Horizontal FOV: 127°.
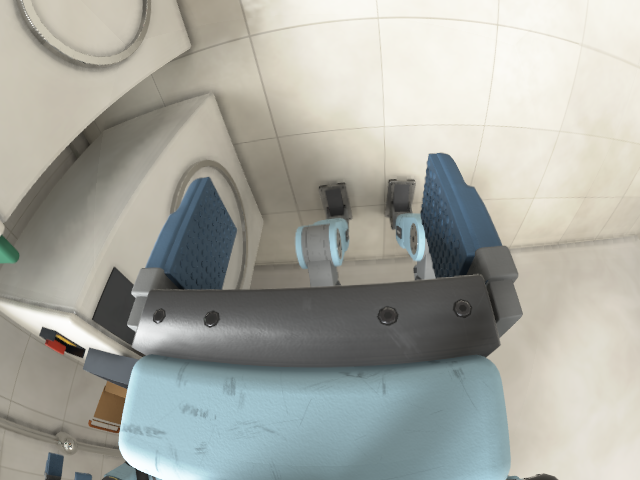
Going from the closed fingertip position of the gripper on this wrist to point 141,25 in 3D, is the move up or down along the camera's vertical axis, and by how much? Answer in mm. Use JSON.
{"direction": "up", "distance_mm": 540}

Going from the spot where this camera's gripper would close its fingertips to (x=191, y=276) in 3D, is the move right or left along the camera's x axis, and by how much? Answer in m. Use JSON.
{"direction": "left", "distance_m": 0.049}

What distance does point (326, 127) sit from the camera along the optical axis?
3.421 feet

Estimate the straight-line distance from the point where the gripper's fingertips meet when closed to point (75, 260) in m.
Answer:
0.606

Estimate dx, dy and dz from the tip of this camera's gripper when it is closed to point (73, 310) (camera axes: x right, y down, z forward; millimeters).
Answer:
(-439, 146, 239)

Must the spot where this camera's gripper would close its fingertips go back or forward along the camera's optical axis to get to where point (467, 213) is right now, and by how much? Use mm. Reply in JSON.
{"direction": "back", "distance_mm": 45}

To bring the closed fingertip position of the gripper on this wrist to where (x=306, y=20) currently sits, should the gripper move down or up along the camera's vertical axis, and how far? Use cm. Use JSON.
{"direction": "up", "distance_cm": 67.3}

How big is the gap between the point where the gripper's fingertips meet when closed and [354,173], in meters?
1.122

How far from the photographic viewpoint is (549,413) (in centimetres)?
91.1

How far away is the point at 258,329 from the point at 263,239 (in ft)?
5.081

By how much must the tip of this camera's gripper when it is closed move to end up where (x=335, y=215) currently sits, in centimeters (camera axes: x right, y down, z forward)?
(7.3, -9.4, 121.4)

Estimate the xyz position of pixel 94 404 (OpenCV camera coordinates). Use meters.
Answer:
(-1.120, 0.817, 0.951)

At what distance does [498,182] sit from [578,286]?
0.966 metres

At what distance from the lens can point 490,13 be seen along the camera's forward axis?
0.621 metres

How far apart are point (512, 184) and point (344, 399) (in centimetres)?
149.7

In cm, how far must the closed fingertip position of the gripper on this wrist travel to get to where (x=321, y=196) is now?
117.3

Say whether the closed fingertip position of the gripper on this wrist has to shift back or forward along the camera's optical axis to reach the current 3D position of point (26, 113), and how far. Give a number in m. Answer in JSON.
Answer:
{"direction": "forward", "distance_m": 0.133}

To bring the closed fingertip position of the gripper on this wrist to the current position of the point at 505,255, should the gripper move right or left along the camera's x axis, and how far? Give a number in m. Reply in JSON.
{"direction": "right", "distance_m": 0.054}

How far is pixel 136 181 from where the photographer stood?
1.930 ft

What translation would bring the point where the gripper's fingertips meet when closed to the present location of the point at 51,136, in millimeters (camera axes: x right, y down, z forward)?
(-475, -162, 197)
